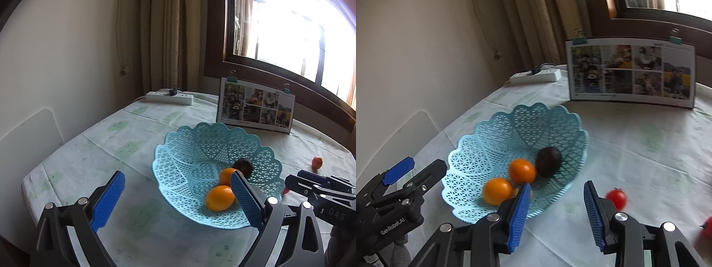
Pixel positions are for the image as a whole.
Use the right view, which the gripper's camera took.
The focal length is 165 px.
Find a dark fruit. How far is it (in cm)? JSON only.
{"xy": [548, 161], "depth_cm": 21.2}
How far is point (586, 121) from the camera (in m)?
0.307
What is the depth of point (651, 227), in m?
0.069
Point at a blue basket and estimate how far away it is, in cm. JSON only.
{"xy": [494, 138], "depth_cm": 28.5}
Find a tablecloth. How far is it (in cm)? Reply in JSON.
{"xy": [652, 154], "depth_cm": 21.5}
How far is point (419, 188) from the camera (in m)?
0.095
